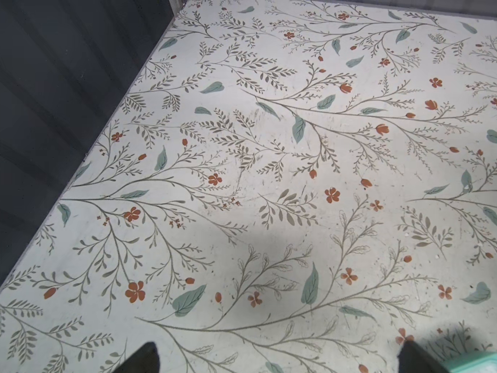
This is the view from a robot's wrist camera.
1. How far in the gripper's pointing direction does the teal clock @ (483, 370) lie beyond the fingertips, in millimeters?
Around 43mm.
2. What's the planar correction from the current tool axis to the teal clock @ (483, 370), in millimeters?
Right by 144mm / down by 78mm.
